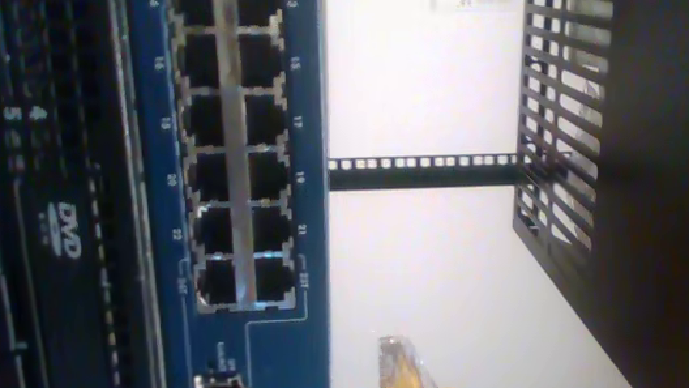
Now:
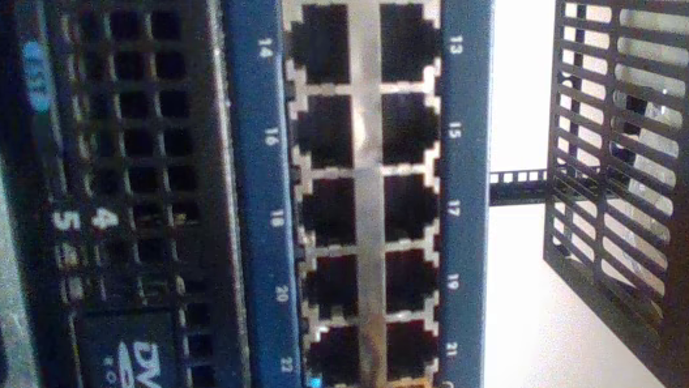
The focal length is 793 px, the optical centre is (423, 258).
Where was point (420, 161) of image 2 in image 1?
[270, 85]
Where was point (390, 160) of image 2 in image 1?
[247, 84]
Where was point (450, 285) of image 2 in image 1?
[299, 181]
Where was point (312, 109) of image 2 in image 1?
[188, 43]
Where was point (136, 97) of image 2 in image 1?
[59, 30]
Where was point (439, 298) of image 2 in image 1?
[291, 190]
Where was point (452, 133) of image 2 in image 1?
[293, 66]
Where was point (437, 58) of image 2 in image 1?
[279, 9]
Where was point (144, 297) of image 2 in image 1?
[65, 170]
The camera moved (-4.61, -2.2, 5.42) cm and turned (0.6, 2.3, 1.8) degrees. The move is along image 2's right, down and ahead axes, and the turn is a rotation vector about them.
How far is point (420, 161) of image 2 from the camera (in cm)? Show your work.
Same point in image 1: (270, 85)
Lens distortion: small
Without the rotation = (270, 85) rotated by (-0.6, -2.3, -1.8) degrees = (232, 98)
Disparity in x = 232 − 420 = -188 px
Pixels from centre = 232 − 423 = -191 px
Depth = (focal length × move right − pixels from centre × move ahead) ÷ disparity = (793 × (-4.61) − (-191) × 5.42) ÷ (-188) = (-3655.73 − (-1035.22)) ÷ (-188) = -2620.51 ÷ (-188) = 13.9 cm
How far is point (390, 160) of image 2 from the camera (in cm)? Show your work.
Same point in image 1: (247, 84)
Lens distortion: small
Without the rotation = (247, 84) rotated by (-0.6, -2.3, -1.8) degrees = (208, 97)
Disparity in x = 208 − 390 = -182 px
Pixels from centre = 208 − 423 = -215 px
Depth = (focal length × move right − pixels from centre × move ahead) ÷ disparity = (793 × (-4.61) − (-215) × 5.42) ÷ (-182) = (-3655.73 − (-1165.3)) ÷ (-182) = -2490.43 ÷ (-182) = 13.7 cm
